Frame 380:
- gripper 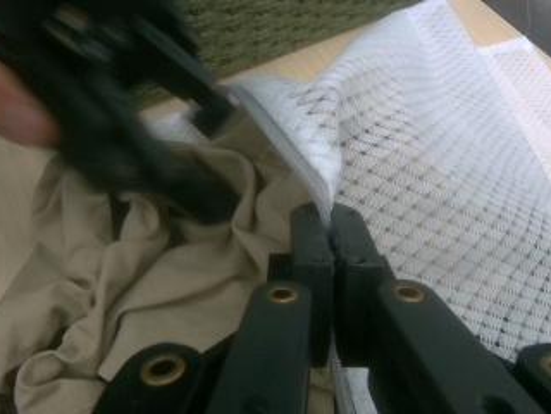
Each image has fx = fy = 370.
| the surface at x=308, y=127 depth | 13.4 centimetres |
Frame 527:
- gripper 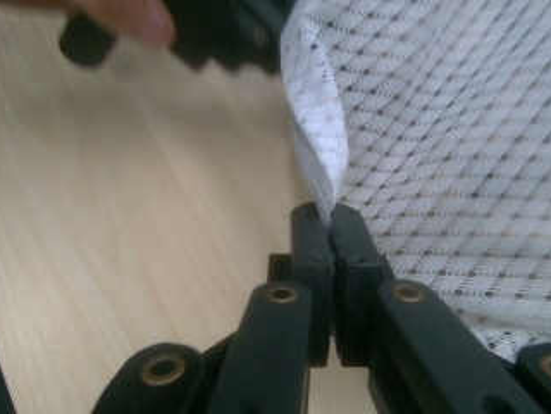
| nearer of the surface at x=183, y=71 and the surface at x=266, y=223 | The surface at x=266, y=223 |
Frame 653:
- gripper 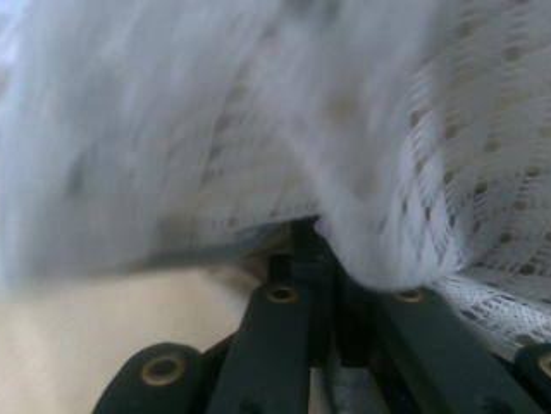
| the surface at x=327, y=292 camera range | 8.0 centimetres |
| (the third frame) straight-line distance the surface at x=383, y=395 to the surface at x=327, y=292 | 2.2 centimetres |
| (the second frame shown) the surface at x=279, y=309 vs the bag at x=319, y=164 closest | The surface at x=279, y=309 |
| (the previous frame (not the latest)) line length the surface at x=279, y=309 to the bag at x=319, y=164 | 5.2 centimetres |
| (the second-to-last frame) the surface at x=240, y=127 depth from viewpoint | 20.6 centimetres |
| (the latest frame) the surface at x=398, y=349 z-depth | 6.1 centimetres |
